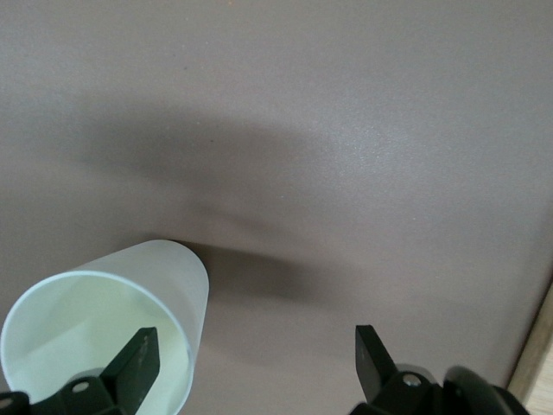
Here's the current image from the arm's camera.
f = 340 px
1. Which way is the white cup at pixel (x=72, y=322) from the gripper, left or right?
Left.
